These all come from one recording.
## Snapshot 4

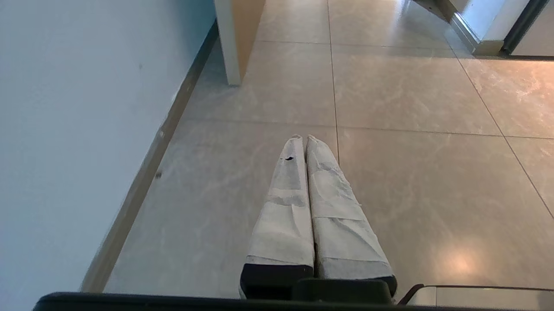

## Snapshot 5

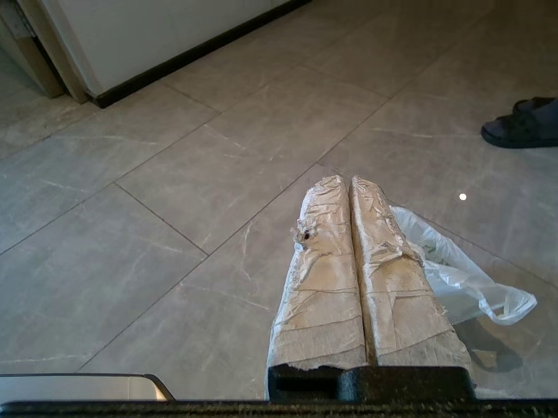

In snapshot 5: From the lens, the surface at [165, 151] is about 120.7 centimetres away.
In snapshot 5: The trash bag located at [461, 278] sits 57.8 centimetres from the camera.
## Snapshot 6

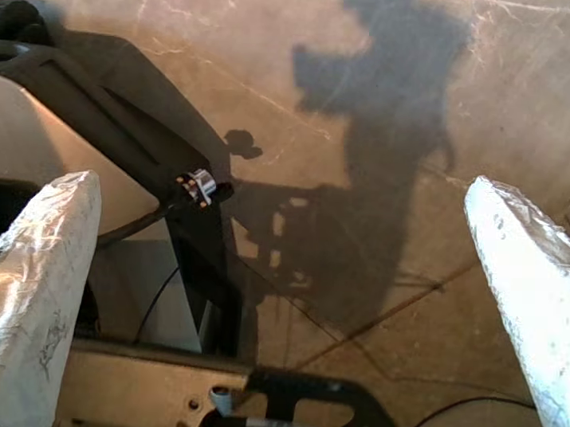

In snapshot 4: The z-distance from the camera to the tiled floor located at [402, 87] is 123.2 centimetres.
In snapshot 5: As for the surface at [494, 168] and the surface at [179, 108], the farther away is the surface at [179, 108].
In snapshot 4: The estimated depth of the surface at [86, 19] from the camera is 60.8 centimetres.
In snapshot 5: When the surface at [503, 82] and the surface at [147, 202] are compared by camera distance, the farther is the surface at [503, 82].
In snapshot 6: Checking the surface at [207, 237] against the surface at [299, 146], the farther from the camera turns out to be the surface at [299, 146].
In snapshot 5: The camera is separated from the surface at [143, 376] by 48.8 centimetres.
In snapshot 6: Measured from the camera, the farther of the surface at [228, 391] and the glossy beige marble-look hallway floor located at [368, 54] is the glossy beige marble-look hallway floor located at [368, 54].
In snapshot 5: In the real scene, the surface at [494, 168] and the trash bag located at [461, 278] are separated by 61.8 centimetres, point to point.
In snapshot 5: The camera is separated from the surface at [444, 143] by 113.1 centimetres.
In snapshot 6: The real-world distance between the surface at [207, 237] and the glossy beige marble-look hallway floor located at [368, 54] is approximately 29.0 centimetres.
